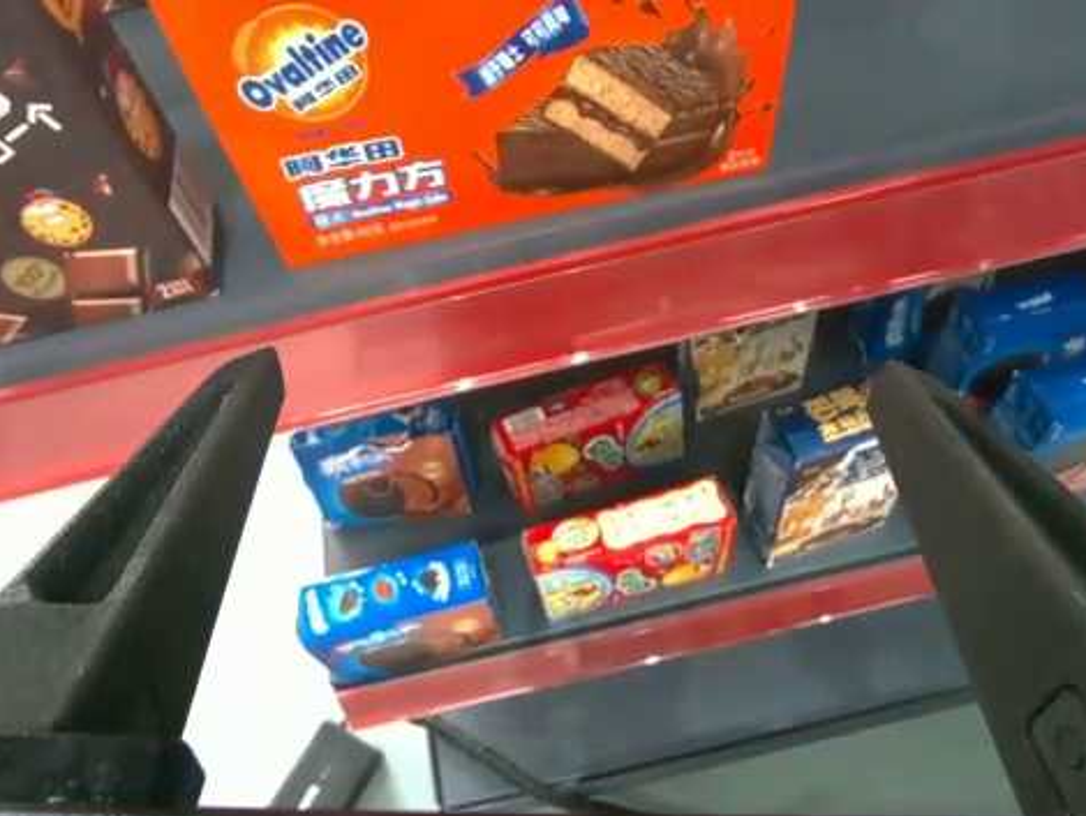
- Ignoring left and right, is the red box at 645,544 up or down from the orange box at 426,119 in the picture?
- down
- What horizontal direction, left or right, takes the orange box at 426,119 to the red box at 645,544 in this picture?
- right
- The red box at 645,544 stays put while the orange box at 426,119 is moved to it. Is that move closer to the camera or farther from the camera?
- farther
